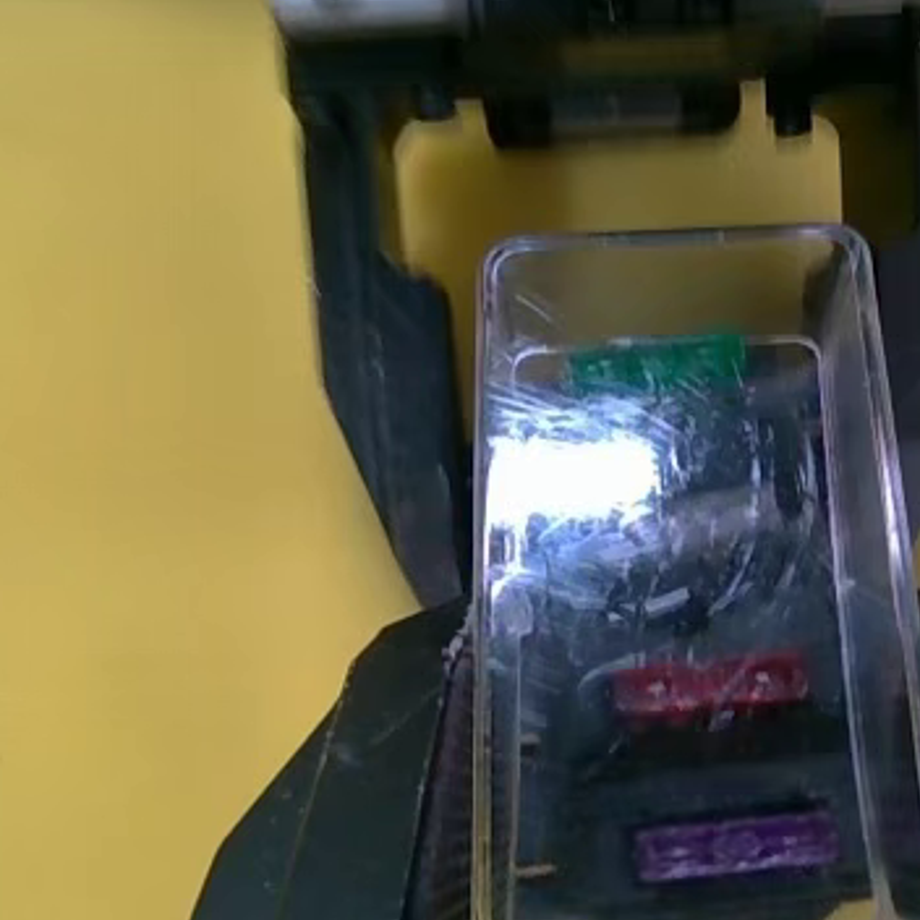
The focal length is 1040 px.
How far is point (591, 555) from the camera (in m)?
0.095
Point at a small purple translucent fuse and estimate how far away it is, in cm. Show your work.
Position in the image: (777, 842)
Endpoints: (637, 856), (838, 837)
Apparent span = √((838 - 637)² + (856 - 837)²) = 202 px
Actual span ≈ 1.7 cm
Distance from the camera = focal length · actual span / apparent span = 1040 · 1.7 / 202 = 8.8 cm
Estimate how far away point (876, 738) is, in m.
0.086
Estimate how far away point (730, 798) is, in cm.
8.7
